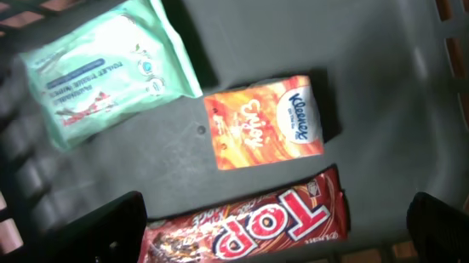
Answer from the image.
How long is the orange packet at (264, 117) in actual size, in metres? Probably 0.073 m.
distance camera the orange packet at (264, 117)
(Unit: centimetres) 17.9 cm.
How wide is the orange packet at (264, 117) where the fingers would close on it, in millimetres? Around 51 mm, I'd say.
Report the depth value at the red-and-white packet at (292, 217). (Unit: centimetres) It's 19.8 cm away.
